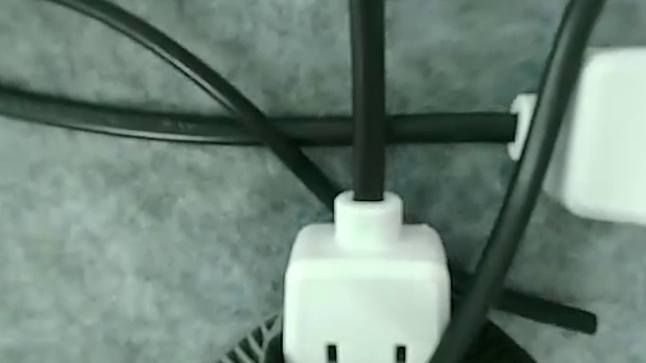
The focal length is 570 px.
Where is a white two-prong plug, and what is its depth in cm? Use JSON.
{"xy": [366, 317], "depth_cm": 9.8}
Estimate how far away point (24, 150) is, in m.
0.107
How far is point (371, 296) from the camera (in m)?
0.097
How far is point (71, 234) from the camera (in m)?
0.113
